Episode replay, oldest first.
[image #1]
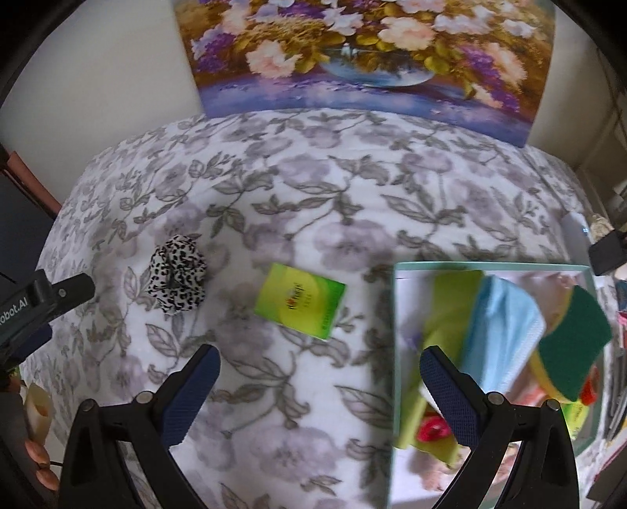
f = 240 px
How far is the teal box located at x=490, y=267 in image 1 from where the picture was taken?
around 0.179 metres

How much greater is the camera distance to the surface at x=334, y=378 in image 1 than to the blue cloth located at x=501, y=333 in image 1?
around 0.065 metres

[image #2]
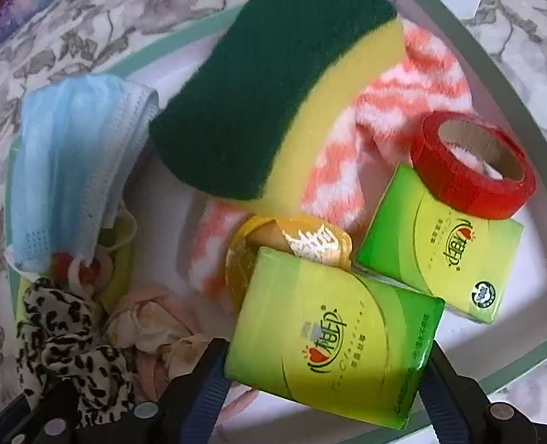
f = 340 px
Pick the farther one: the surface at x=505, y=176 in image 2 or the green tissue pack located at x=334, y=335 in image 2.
the surface at x=505, y=176 in image 2

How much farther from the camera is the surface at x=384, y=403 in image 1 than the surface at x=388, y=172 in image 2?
0.023 metres

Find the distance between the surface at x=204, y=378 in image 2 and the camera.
around 0.090 metres

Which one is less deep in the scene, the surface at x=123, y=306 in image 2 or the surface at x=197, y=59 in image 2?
the surface at x=123, y=306 in image 2

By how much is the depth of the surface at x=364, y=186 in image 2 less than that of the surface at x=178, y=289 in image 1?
0.053 metres

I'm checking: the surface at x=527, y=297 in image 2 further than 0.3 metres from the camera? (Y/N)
N

